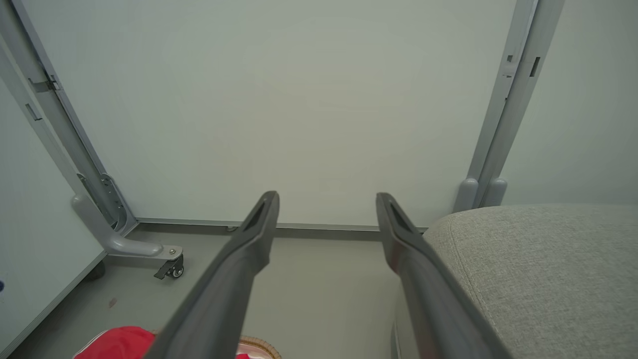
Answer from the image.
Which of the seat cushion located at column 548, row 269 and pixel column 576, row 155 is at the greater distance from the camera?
pixel column 576, row 155
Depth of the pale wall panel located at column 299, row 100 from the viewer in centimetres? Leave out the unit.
51.1
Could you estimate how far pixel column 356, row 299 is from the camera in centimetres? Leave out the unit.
56.8
